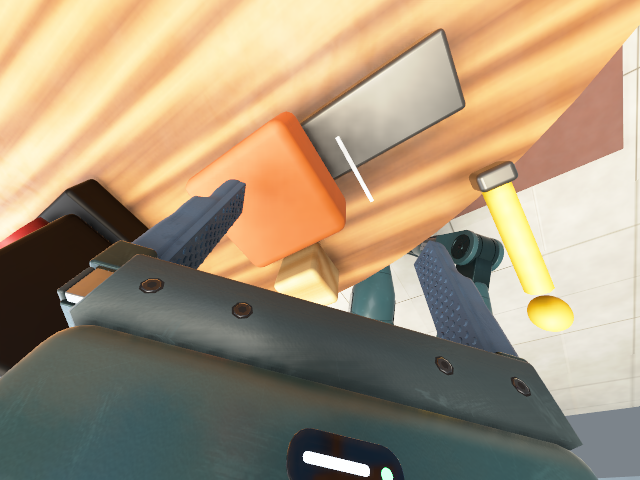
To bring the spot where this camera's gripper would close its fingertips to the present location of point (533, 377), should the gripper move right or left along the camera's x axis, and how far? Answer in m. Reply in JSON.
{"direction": "right", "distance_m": 0.047}

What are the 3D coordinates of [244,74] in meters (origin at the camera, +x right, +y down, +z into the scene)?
(-0.070, -0.154, 0.237)

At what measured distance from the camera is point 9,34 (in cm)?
23.5

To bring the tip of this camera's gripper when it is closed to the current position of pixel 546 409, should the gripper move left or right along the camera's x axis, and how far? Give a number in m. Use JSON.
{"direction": "right", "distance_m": 0.045}

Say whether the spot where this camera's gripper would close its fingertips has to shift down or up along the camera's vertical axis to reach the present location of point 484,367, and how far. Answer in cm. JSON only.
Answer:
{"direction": "down", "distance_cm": 4.1}

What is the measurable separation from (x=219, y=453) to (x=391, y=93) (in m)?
0.231

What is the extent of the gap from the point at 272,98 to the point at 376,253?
21.6 cm

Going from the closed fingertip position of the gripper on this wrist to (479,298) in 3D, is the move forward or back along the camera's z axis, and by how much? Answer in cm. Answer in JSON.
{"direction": "back", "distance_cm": 3.8}

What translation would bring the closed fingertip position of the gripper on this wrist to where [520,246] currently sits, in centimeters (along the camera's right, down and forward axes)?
(14.0, 1.3, 3.7)

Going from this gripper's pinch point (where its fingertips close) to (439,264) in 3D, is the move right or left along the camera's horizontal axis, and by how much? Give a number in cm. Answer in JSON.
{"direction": "right", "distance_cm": 5.3}

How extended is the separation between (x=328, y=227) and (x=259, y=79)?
0.533ft

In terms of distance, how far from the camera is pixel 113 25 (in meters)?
0.225

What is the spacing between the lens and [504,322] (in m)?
1.484

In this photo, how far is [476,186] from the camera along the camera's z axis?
19.0 centimetres

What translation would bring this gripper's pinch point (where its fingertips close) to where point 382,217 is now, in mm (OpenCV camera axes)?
(66, -19, 154)

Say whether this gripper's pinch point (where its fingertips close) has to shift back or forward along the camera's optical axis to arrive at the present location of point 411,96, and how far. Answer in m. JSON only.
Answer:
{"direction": "forward", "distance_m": 0.048}

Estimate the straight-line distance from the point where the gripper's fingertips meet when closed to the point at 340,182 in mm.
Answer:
146

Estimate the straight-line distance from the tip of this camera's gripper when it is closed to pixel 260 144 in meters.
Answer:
0.069

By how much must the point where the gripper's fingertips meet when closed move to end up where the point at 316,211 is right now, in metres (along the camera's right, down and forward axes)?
(-0.011, -0.012, 0.028)

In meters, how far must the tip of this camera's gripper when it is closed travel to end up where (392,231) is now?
0.183
